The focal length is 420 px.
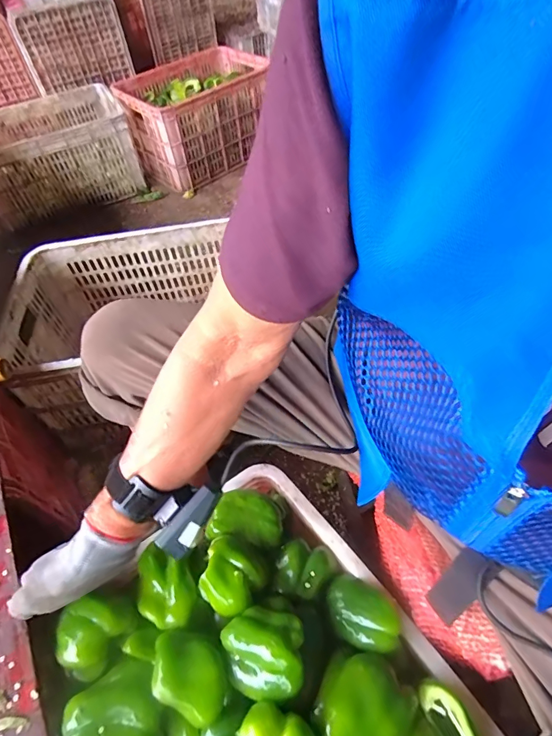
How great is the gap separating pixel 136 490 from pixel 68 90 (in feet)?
5.169

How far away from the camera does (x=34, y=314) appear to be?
2.739 feet

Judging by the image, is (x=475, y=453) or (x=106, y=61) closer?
(x=475, y=453)

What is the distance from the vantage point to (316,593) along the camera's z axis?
0.445m

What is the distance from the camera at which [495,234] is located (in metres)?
0.169

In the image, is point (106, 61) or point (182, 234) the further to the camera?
point (106, 61)

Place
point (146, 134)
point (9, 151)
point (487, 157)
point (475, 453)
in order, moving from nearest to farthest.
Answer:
1. point (487, 157)
2. point (475, 453)
3. point (9, 151)
4. point (146, 134)

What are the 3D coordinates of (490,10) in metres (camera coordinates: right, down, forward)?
(0.073, -0.122, 0.143)

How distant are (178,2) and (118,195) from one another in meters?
0.687

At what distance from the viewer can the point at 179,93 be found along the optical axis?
138.6cm

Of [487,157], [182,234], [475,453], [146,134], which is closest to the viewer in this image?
[487,157]

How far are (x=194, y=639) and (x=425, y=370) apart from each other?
333 mm

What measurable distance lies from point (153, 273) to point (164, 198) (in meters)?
0.635

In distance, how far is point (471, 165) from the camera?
6.44 inches

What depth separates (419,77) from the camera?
0.529 ft

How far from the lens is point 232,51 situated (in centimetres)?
150.6

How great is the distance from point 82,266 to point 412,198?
2.905 feet

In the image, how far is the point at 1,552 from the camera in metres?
0.434

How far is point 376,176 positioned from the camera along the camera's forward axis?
7.52 inches

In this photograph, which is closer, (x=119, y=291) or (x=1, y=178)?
(x=119, y=291)

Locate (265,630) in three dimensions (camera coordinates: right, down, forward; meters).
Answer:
(-0.010, 0.240, 0.384)

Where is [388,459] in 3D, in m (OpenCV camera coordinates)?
(0.080, 0.065, 0.297)

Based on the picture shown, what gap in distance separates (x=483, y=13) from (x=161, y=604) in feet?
1.596
